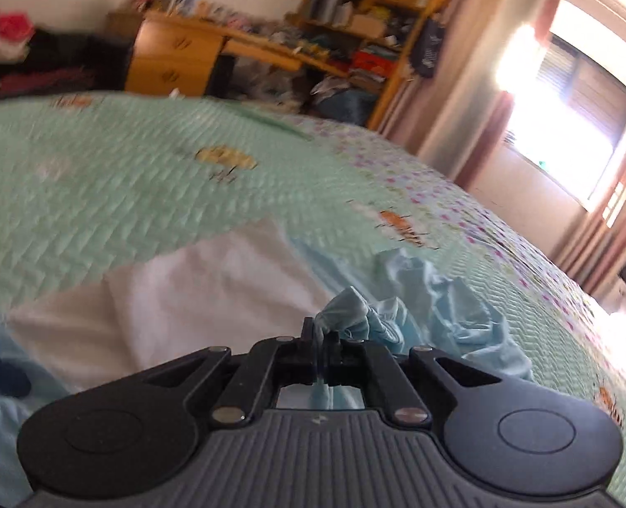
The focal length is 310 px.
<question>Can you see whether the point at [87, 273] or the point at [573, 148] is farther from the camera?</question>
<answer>point at [573, 148]</answer>
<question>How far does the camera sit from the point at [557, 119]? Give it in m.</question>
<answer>1.847</answer>
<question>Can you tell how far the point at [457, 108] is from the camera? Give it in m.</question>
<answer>1.741</answer>
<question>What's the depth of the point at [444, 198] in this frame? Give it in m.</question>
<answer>0.906</answer>
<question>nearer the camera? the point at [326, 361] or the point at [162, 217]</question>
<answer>point at [326, 361]</answer>
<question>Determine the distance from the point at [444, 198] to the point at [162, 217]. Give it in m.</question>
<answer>0.856</answer>
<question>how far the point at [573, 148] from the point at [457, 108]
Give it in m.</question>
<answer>1.219</answer>
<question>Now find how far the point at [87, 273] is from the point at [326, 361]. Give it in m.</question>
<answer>0.193</answer>
